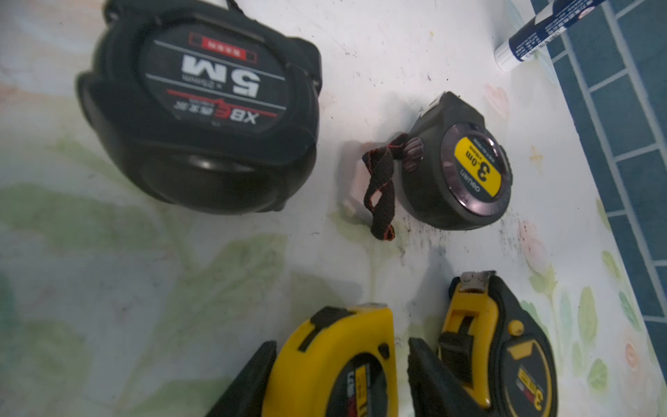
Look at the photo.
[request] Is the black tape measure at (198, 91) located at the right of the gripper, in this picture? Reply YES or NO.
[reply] NO.
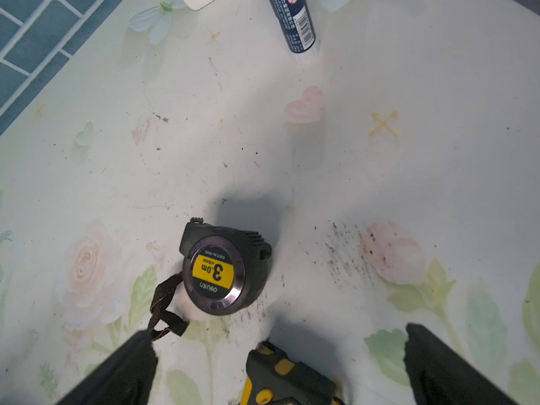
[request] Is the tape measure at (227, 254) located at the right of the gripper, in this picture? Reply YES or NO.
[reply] NO.
